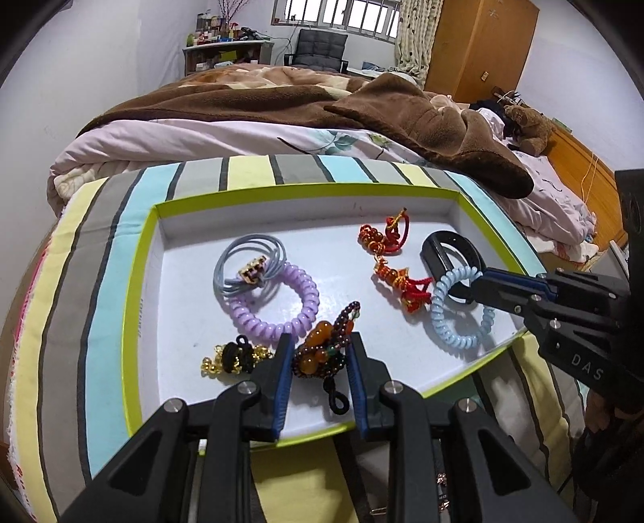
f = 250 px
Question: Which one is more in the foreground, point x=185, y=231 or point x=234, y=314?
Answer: point x=234, y=314

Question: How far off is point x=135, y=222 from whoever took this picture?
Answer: about 16.6 centimeters

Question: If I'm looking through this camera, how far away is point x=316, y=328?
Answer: about 11.6 centimeters

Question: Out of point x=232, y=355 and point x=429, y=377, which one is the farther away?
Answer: point x=429, y=377

